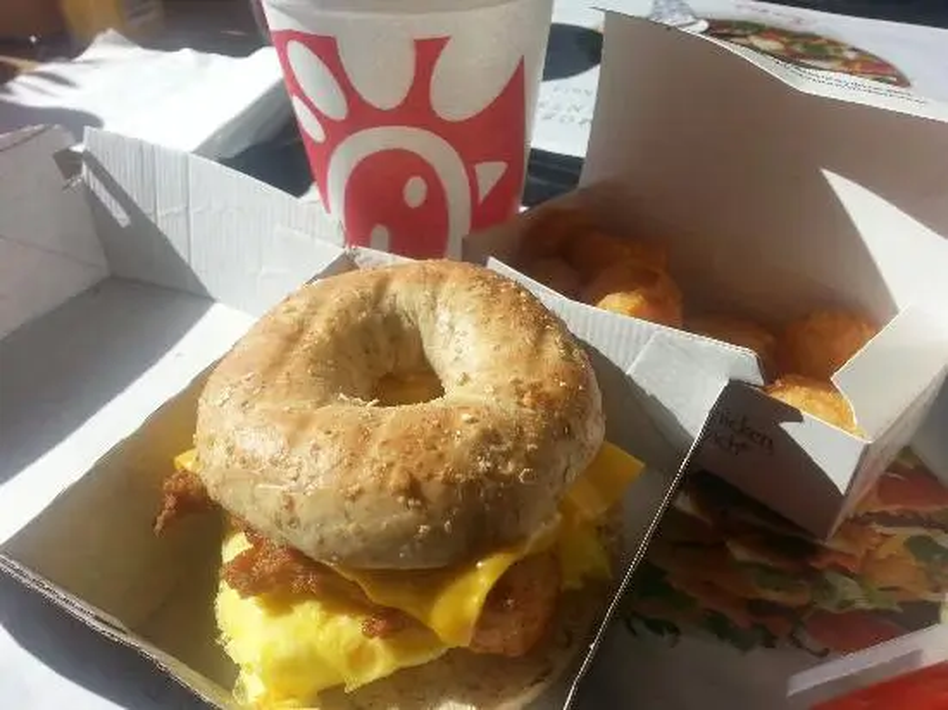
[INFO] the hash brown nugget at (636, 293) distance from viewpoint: 0.458 metres.
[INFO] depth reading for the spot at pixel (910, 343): 0.432 metres.
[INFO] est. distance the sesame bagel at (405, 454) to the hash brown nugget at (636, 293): 0.129 metres.
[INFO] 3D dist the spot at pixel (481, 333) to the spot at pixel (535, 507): 0.058 metres.
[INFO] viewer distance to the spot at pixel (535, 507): 0.367 metres.
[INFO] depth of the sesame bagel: 0.359 metres.
